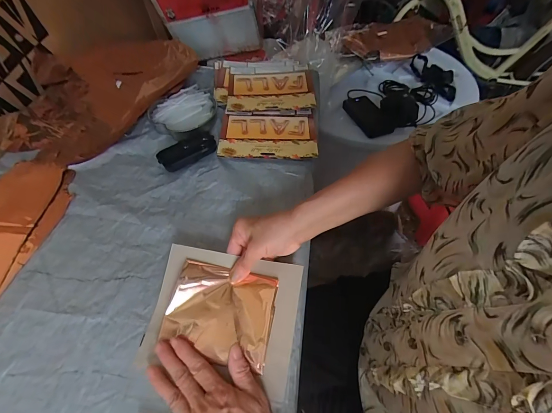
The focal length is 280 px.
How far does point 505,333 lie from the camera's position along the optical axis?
21.0 cm

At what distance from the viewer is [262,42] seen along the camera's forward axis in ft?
4.186

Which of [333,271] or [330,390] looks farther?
[333,271]

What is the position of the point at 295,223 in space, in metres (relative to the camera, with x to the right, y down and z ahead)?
(0.025, 0.022, 0.377)

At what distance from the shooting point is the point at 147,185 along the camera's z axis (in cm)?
52.1

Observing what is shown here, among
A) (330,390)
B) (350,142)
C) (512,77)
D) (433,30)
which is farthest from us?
(512,77)

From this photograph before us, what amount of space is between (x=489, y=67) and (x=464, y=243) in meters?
1.663

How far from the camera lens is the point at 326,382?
18.55 inches

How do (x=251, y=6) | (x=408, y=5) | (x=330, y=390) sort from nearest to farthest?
(x=330, y=390)
(x=251, y=6)
(x=408, y=5)

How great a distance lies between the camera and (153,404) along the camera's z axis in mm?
334

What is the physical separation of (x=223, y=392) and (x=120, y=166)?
44.1 centimetres

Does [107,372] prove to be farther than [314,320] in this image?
No

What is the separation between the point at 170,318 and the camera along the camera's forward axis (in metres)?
0.378

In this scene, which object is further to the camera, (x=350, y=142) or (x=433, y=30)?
(x=433, y=30)

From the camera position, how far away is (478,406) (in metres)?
0.211

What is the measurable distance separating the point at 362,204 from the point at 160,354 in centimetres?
33.4

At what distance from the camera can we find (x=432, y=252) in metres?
0.298

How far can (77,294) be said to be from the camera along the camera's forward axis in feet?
1.343

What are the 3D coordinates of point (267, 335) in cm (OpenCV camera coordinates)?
(-1.0, 16.2, 35.7)

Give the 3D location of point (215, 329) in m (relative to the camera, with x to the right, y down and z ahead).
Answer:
(-0.079, 0.160, 0.369)

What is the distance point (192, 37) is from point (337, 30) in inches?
23.92

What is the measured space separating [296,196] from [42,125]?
609 millimetres

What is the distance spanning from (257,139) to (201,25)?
84.7cm
